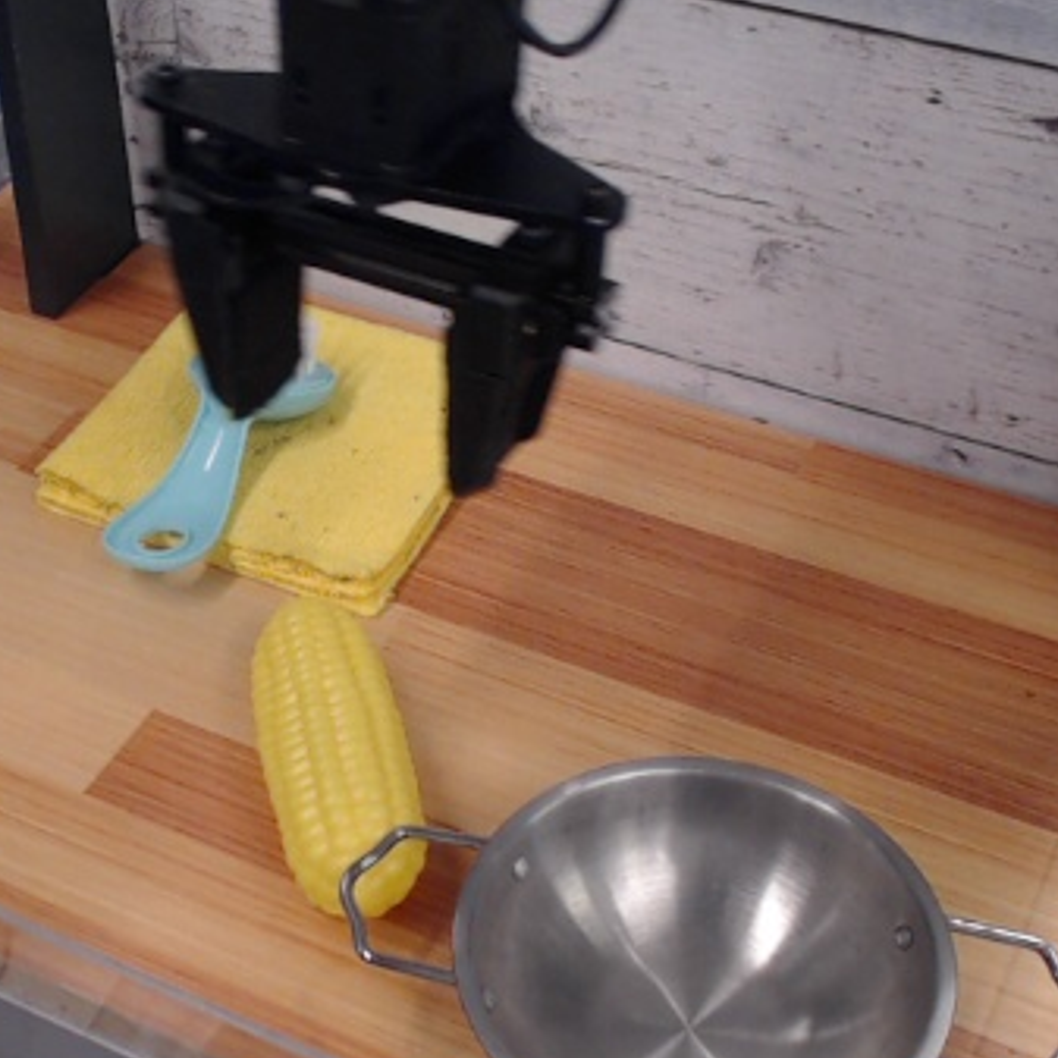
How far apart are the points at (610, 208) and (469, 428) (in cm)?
5.3
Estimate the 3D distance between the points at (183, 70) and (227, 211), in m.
0.031
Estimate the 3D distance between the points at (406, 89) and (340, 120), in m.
0.016
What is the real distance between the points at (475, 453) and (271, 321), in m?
0.061
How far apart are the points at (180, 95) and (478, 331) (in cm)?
7.7
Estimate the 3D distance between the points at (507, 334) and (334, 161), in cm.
4.5
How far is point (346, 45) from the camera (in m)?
0.334
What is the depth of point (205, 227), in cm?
37.3
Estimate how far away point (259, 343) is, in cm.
40.3
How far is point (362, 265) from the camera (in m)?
0.371
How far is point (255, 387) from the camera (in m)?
0.408
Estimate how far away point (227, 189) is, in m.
0.378
